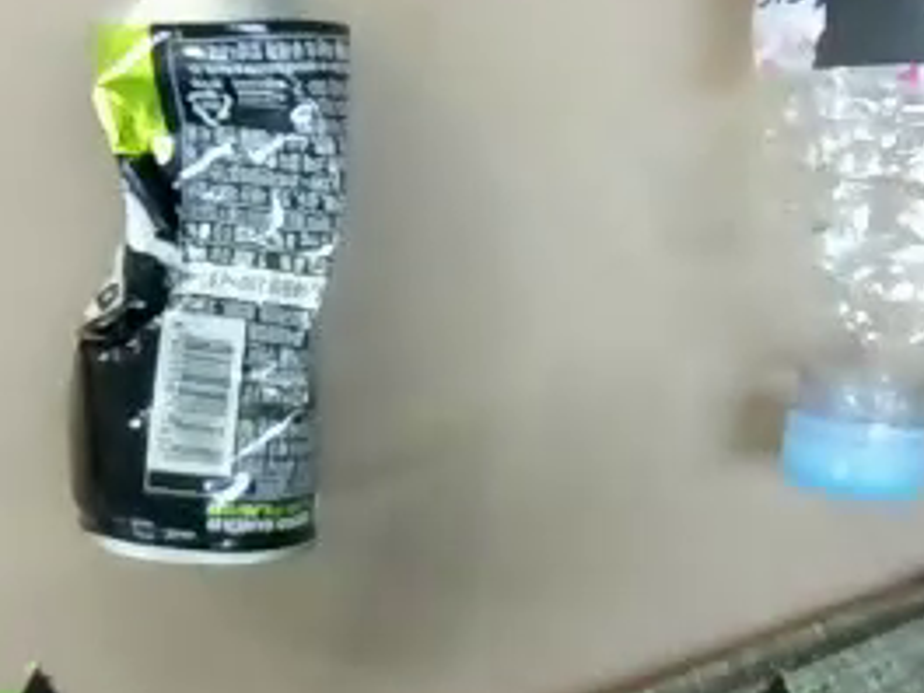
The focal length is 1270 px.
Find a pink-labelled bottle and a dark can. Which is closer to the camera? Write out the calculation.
Pink-labelled bottle: pixel (890, 82), depth ≈ 21.4 cm
Dark can: pixel (208, 274), depth ≈ 23.8 cm
Depths: 21.4 < 23.8
Closer to the camera: pink-labelled bottle
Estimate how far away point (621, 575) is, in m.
0.285
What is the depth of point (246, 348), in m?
0.239
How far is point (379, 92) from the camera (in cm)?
27.1
